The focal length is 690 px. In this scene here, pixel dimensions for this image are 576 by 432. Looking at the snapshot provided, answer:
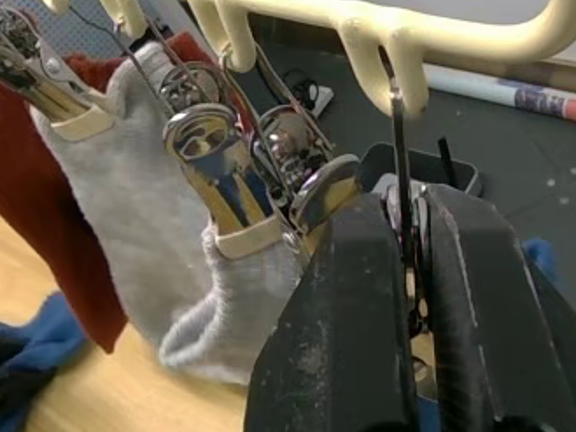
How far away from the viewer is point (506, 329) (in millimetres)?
67

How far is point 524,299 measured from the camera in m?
0.07

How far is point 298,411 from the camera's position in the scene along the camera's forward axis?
2.54 inches

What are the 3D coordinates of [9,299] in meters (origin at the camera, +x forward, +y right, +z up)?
(0.512, -0.196, -0.058)

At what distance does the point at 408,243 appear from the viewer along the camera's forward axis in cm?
9.4

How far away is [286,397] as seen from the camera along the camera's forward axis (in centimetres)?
6.6

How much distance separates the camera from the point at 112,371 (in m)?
0.43

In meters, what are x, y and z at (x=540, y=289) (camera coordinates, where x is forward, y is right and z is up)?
(0.072, 0.027, -0.008)

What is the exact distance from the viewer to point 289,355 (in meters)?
0.07

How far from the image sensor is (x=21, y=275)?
52.5 cm

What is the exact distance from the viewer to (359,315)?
0.07 meters
